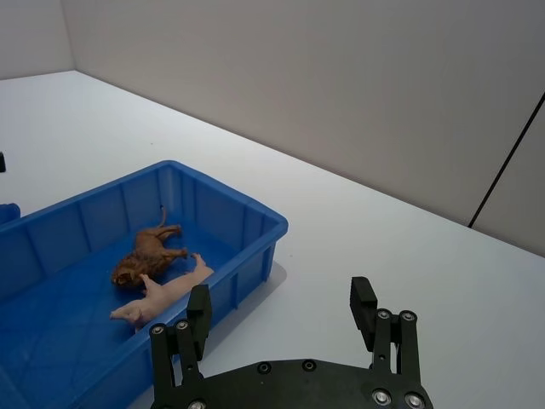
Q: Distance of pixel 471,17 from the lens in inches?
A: 14.9
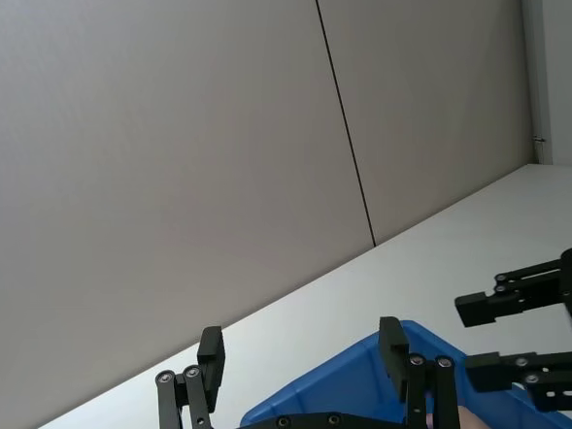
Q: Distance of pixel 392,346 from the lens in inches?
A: 6.1
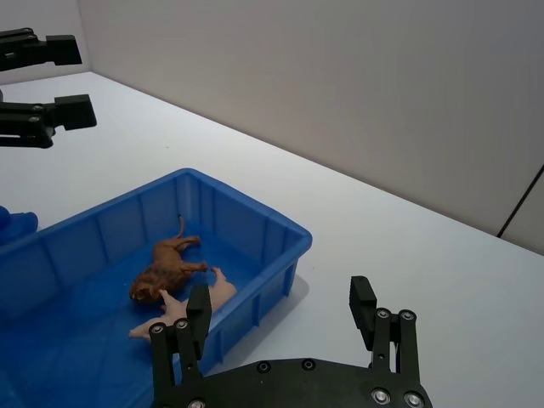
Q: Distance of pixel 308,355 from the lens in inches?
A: 11.5
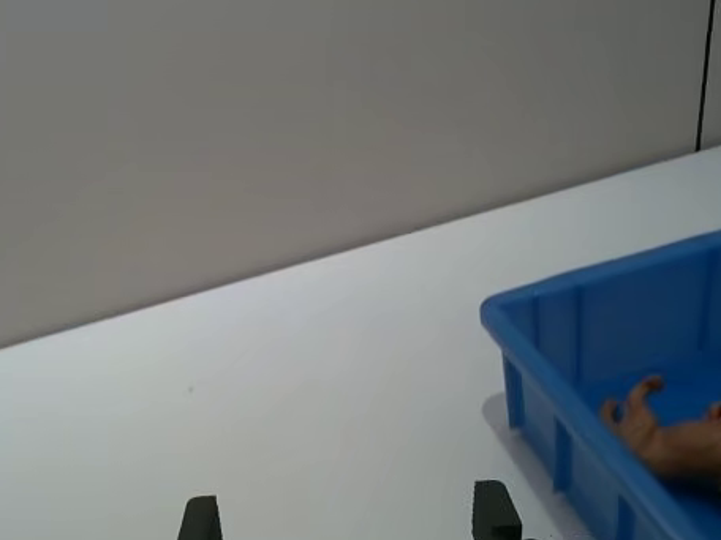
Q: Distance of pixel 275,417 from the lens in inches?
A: 14.1
